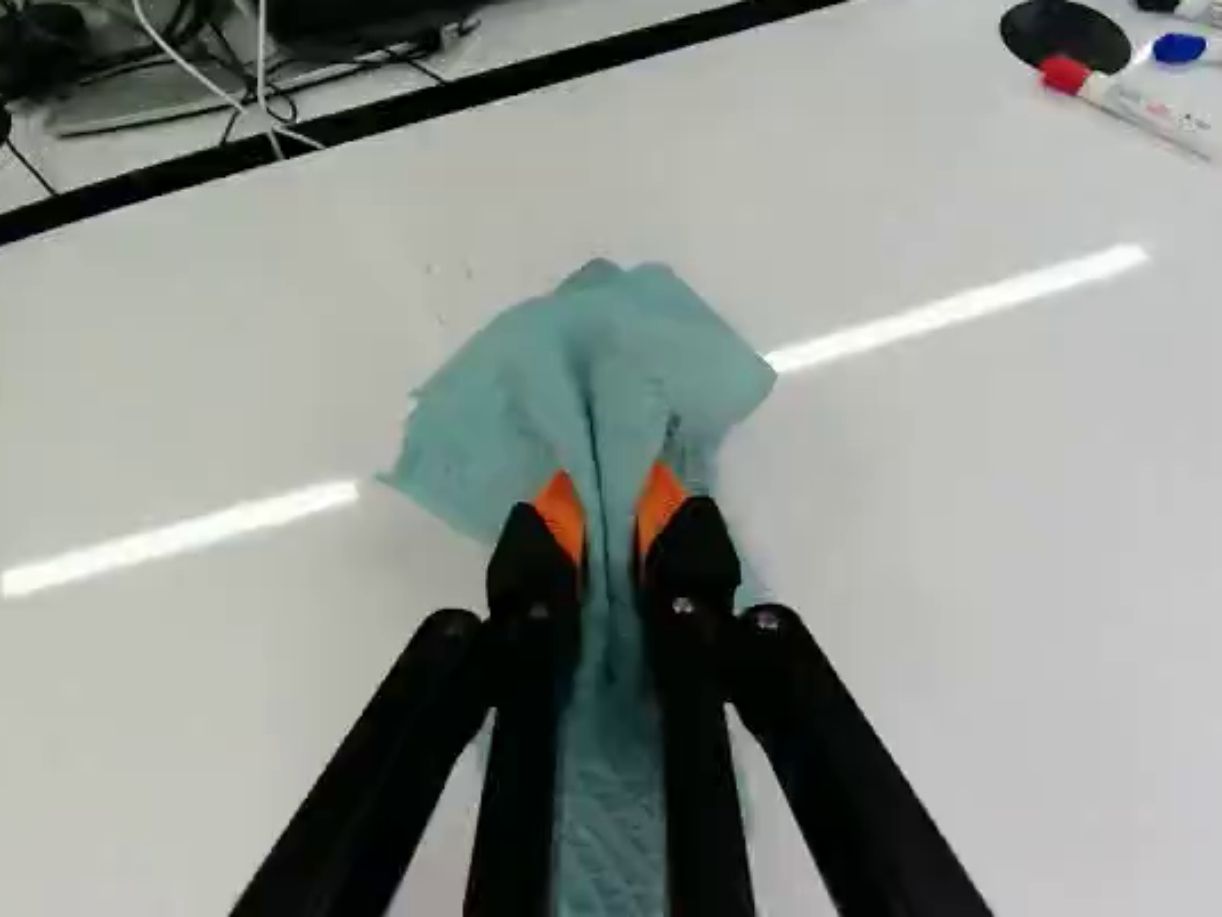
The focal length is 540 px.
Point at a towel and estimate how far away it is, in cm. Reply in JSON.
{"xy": [607, 375], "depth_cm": 16.5}
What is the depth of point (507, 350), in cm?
18.1
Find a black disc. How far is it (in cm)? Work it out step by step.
Pixel: (1038, 28)
Edge pixels: (1001, 30), (1126, 39)
Size in the image = sqrt((1126 - 1001)^2 + (39 - 30)^2) = 125 px
Actual size: about 8.9 cm
Distance = focal length * actual size / size in the image = 540 * 8.9 / 125 = 38.4 cm
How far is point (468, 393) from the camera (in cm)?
18.9
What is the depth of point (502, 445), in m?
0.184
